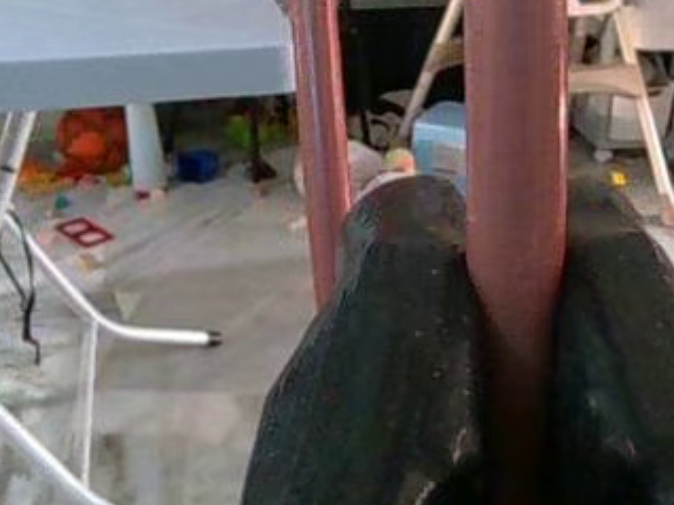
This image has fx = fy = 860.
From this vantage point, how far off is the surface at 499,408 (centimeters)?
approximately 7.0 cm
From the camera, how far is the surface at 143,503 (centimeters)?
approximately 125.4 cm
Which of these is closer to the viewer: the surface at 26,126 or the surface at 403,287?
the surface at 403,287
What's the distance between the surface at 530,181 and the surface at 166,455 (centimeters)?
approximately 133.1 cm
